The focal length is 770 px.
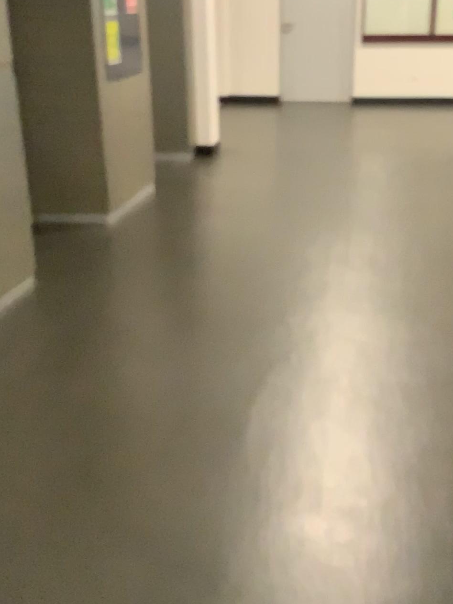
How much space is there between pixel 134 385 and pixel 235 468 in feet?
2.25

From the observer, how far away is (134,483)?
2376 mm

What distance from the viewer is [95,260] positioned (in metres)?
4.36

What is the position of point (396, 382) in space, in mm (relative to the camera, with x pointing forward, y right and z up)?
(2930, 651, -308)

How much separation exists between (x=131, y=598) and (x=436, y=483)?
0.98 meters

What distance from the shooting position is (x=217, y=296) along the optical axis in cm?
382

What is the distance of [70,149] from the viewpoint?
484cm

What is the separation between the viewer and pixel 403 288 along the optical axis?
3820 mm

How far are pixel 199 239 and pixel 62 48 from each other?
1.42 m

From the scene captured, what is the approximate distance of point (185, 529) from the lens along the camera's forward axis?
7.10ft

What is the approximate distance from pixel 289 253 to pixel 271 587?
265cm

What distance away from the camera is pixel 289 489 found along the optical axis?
7.63ft

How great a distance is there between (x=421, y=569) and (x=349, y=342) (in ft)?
4.54

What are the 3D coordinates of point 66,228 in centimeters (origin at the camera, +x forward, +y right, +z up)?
(491, -101, 47)

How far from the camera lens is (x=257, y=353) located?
3.21 meters

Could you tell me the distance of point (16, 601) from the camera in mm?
1927

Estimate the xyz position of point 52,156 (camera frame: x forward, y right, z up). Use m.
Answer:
(4.88, -1.09, 0.91)
